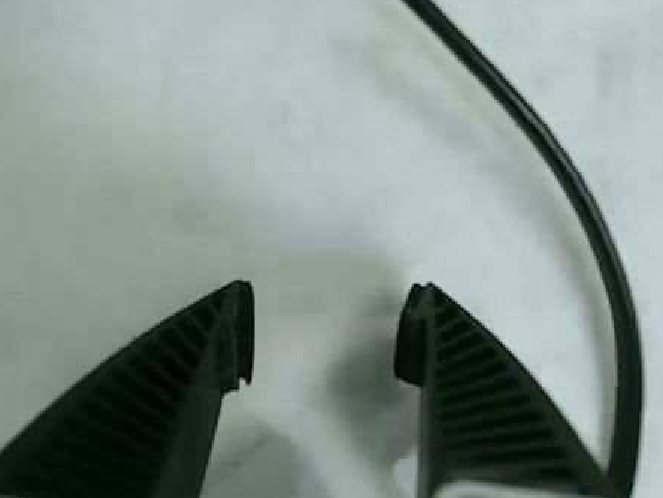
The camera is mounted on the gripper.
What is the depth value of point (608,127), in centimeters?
About 13.2 cm from the camera.
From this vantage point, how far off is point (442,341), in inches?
4.5 in or so.
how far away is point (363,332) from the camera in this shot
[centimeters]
Close to 13.8 cm.
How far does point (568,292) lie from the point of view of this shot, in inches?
Somewhere near 5.4 in.
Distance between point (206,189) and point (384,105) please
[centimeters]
Around 3.9 cm.
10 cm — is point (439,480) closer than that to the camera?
yes
